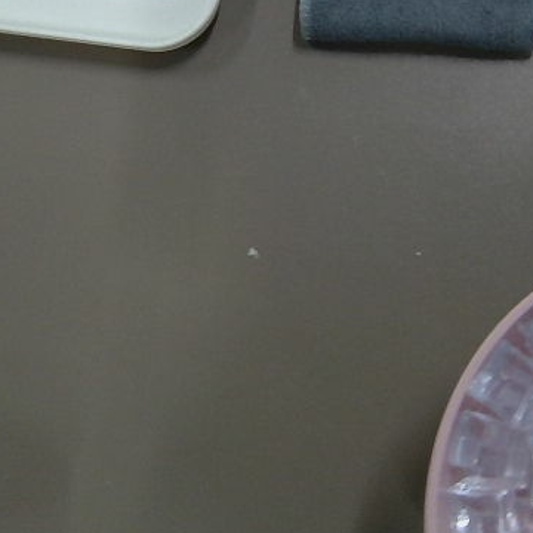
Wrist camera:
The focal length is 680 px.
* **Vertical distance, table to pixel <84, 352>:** 0.0 in.
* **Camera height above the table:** 13.7 in.
